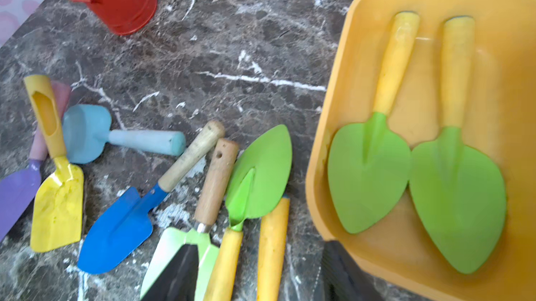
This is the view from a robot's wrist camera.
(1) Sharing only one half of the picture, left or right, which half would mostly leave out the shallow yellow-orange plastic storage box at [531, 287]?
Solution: Left.
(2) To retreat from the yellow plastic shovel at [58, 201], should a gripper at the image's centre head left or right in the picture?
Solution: Right.
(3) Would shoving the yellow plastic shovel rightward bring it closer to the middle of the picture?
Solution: Yes.
